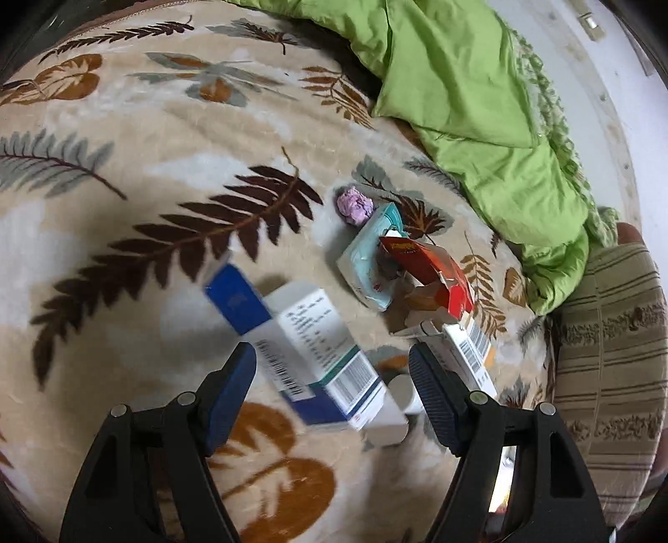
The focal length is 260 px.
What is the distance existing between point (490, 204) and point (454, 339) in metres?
0.374

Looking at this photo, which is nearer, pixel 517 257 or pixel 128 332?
pixel 128 332

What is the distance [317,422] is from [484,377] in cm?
15.0

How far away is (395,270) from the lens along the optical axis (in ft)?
0.642

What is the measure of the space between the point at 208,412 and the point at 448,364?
0.189 metres

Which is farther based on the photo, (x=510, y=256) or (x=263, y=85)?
(x=510, y=256)

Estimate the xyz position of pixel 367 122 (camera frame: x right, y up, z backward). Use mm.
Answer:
(46, 209, -297)

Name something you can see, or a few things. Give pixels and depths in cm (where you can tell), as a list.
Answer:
- torn red pack (429,270)
- rumpled green duvet (472,87): 27.2 cm
- teal packet (368,259): 17.6 cm
- striped cushion (614,358)
- crumpled pink wrapper (355,206): 20.1 cm

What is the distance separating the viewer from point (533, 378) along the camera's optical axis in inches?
14.83

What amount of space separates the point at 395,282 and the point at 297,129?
167 millimetres

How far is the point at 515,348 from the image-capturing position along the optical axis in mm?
346

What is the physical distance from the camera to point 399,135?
342 mm

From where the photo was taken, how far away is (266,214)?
17.0cm

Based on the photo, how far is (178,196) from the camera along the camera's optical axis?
13.6 cm

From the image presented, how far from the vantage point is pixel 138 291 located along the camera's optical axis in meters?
0.109

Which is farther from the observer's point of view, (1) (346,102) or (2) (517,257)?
(2) (517,257)

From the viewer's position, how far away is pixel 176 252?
128 mm

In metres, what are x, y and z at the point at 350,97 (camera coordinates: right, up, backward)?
(0.024, 0.253, -0.293)
